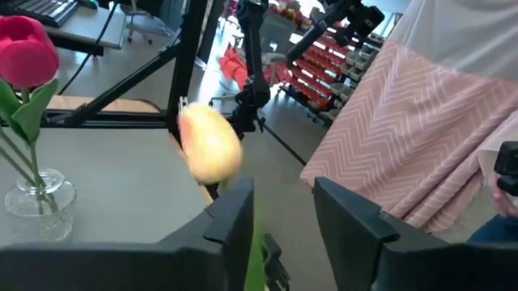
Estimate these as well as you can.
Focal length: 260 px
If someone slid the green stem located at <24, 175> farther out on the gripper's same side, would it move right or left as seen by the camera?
left
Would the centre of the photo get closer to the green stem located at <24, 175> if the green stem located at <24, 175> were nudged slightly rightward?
yes
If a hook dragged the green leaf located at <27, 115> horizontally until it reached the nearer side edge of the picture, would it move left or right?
left
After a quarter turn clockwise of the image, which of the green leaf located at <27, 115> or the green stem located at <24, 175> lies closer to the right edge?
the green leaf
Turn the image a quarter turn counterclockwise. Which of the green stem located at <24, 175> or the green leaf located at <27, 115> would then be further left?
the green leaf
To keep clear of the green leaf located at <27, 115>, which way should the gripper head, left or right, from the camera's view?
right
